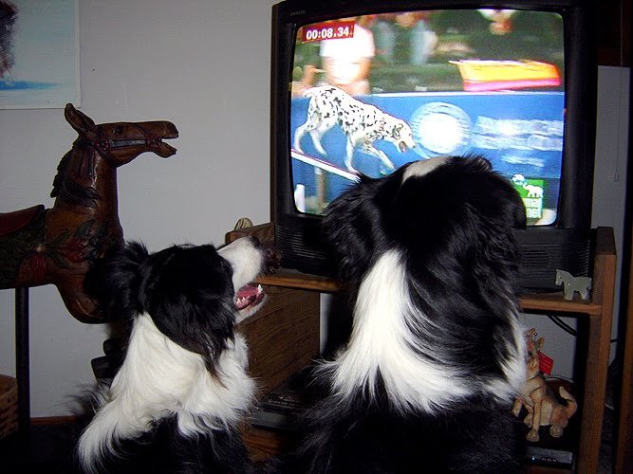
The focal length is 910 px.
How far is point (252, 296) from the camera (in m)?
1.644
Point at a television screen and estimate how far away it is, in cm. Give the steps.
Position in the image: (429, 99)
Edge pixels: (290, 106), (564, 93)
Size in pixels = sqrt((564 - 290)**2 + (106 - 93)**2) = 274 px
Real size ~ 46.3 cm
Distance = focal length * real size / size in pixels = 910 * 46.3 / 274 = 153.8 cm
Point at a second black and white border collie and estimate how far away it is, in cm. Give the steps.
Position in the image: (422, 325)
Edge pixels: (400, 470), (448, 157)
Size in pixels = sqrt((448 - 400)**2 + (470 - 157)**2) = 317 px
Real size ~ 41.5 cm
Distance = focal length * real size / size in pixels = 910 * 41.5 / 317 = 119.1 cm
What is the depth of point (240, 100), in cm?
202.8
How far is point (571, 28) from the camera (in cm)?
145.7
